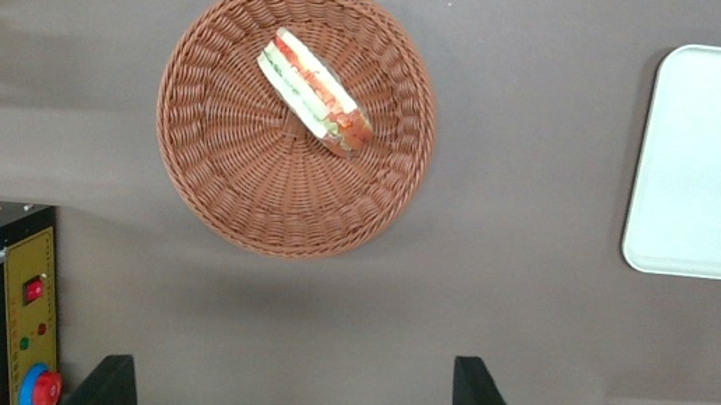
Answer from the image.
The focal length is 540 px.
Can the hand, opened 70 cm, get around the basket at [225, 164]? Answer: yes
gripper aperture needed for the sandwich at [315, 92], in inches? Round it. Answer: 2 in
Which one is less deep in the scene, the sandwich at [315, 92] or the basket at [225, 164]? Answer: the sandwich
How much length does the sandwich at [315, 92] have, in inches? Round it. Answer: 6 in
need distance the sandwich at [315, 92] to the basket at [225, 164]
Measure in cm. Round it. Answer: 16 cm
